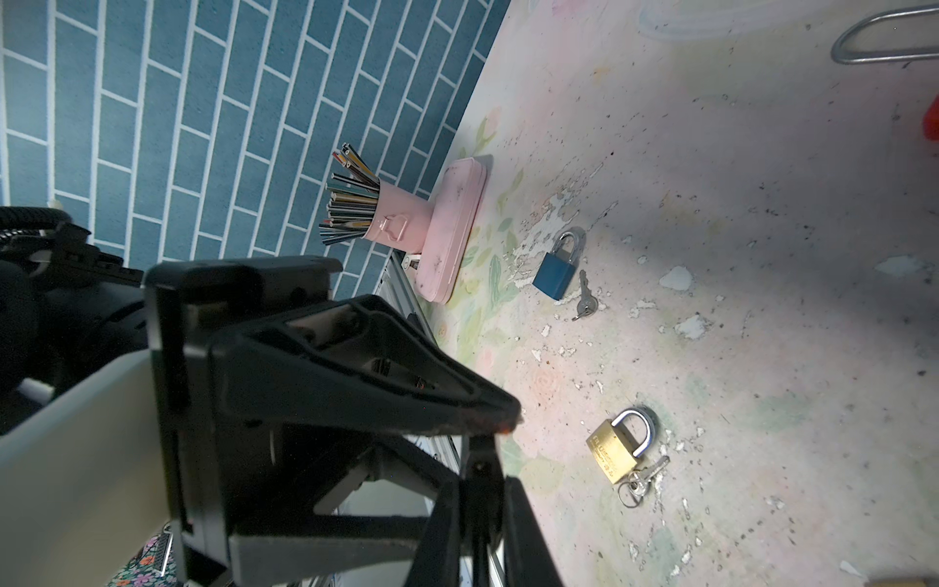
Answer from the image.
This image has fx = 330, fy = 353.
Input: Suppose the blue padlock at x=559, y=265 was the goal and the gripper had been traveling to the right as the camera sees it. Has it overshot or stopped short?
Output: Stopped short
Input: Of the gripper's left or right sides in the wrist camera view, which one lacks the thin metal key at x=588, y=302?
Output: Left
